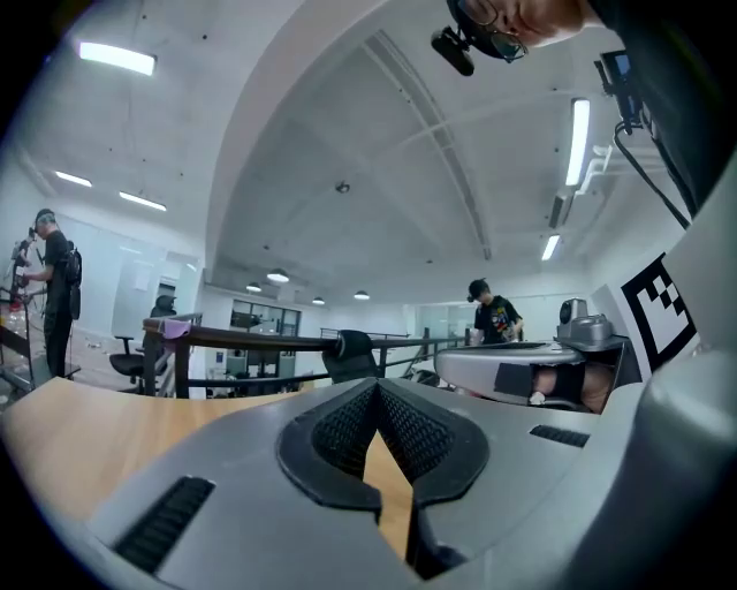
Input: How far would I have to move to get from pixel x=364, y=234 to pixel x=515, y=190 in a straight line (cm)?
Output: Approximately 307.8 cm
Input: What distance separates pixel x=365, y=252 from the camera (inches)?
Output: Approximately 179.8 in
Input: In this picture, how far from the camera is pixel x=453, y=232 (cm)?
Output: Approximately 356.2 cm
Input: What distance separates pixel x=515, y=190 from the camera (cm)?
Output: Approximately 218.4 cm
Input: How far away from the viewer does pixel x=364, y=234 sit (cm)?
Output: Approximately 381.1 cm
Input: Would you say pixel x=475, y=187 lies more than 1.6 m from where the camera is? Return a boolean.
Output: True
